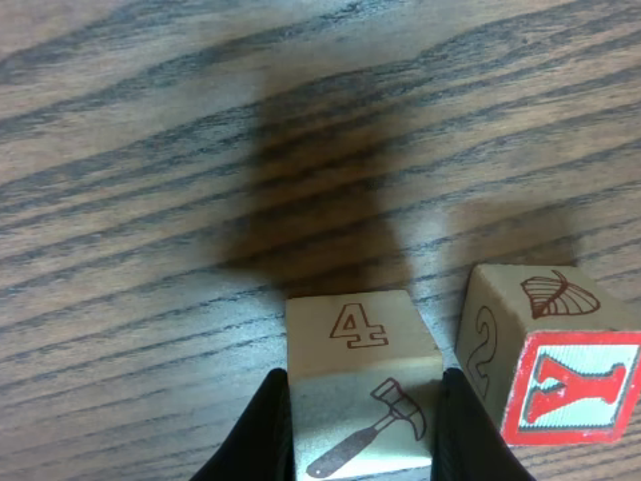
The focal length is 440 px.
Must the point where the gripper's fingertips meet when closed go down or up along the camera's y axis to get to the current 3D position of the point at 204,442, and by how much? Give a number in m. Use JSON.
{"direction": "down", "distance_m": 0.024}

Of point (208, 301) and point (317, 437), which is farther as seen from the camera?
point (208, 301)

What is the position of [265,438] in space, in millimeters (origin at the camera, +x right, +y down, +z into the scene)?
(-9, 32, 70)

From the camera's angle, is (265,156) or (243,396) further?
(243,396)

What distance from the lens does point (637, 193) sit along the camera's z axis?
0.101m

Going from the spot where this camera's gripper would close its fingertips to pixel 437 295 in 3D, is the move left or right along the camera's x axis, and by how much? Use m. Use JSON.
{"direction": "right", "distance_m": 0.023}

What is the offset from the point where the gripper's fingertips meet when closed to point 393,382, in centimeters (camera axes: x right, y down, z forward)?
(0.7, -0.6, -1.2)

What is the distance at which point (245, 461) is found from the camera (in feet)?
0.204

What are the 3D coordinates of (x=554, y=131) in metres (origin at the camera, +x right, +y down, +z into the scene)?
(0.054, -0.025, 0.095)

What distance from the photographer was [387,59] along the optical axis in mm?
89

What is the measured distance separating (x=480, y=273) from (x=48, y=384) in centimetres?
11.3

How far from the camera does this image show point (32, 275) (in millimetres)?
105

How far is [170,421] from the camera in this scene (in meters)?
0.123

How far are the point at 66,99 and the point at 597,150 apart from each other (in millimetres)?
117

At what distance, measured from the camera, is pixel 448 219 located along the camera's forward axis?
10.3cm

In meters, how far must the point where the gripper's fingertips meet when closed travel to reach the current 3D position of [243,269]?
0.039

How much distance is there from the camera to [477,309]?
10.3 cm

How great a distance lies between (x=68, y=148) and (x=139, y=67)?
0.023 m

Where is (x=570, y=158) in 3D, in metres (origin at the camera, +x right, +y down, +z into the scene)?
(0.059, -0.019, 0.097)

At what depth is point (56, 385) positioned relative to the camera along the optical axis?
11.7 cm

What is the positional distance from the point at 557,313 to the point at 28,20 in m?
0.118

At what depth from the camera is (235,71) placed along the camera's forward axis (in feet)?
0.294

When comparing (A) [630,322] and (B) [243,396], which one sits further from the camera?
(B) [243,396]

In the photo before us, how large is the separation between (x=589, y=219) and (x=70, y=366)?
137 mm

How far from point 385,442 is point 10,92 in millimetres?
102
